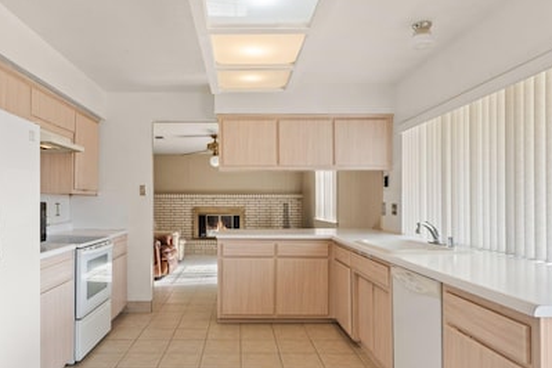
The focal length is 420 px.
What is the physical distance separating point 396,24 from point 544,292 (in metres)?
1.90

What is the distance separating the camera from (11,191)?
1.92m

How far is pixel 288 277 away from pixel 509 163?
84.4 inches

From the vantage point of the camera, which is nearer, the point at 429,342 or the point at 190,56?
the point at 429,342

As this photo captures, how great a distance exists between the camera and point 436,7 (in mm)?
2550

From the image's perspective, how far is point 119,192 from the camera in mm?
4392

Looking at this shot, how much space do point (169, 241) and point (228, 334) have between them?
11.5ft

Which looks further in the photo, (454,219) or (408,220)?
(408,220)

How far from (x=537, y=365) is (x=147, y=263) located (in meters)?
3.74

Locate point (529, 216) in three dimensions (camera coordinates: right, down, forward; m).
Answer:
(1.36, 0.18, 2.42)

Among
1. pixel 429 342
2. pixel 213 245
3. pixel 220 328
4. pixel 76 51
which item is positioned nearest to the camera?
pixel 429 342

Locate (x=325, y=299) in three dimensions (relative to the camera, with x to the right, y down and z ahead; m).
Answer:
(0.45, 1.09, 4.01)

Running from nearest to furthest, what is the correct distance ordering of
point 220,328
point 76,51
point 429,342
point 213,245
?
point 429,342, point 76,51, point 220,328, point 213,245

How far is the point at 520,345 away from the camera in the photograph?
144cm

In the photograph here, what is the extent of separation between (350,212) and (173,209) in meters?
5.36

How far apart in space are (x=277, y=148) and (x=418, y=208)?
56.4 inches

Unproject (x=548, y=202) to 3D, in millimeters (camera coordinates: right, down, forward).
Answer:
(1368, 97, 2272)

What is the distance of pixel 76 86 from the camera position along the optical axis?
359 cm

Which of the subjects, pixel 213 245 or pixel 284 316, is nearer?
pixel 284 316

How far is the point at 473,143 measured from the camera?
2956mm

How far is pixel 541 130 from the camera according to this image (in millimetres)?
2310

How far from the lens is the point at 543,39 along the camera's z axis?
2195 mm

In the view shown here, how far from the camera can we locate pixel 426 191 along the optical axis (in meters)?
3.69
